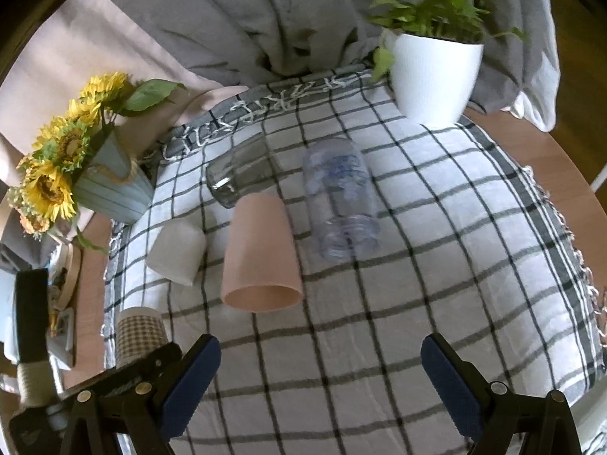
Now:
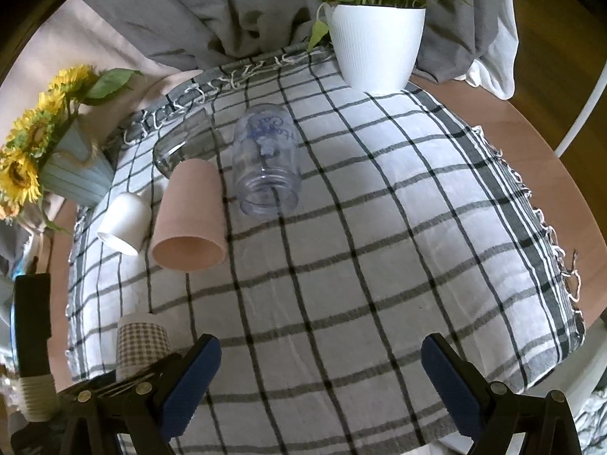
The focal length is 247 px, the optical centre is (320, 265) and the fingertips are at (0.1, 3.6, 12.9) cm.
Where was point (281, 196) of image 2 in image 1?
[356, 239]
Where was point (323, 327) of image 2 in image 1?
[397, 370]
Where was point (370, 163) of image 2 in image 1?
[436, 206]
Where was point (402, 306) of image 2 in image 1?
[467, 349]
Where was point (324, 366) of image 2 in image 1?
[397, 405]
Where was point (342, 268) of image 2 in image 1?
[416, 315]
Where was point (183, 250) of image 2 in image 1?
[260, 293]
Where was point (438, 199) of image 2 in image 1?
[498, 246]
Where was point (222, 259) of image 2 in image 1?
[297, 302]
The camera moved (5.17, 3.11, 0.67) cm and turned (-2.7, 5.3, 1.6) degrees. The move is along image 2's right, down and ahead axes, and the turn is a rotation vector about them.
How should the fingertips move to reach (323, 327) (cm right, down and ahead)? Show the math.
In image 1: (397, 370)
Lens distortion: too large to triangulate
Estimated depth ~ 20.6 cm
Right of the camera = (x - centre x) * depth / focal length = (323 - 320) * 20.6 / 247 = 0.3 cm
Down from the camera = (y - centre y) * depth / focal length = (327 - 265) * 20.6 / 247 = 5.2 cm
From the fingertips = (right, down, depth) - fingertips = (0.3, 5.2, 20.6) - (0.1, 3.6, 12.9) = (0.2, 1.6, 7.7) cm
Between the fingers? no
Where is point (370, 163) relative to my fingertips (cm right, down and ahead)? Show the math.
In image 1: (436, 206)
Lens distortion: too large to triangulate
Estimated depth ~ 25.6 cm
Right of the camera ~ 5.6 cm
Down from the camera ~ -11.4 cm
From the fingertips = (right, down, depth) - fingertips = (5.6, -11.4, 25.6) - (0.1, 3.6, 12.9) = (5.5, -15.0, 12.7) cm
Between the fingers? no
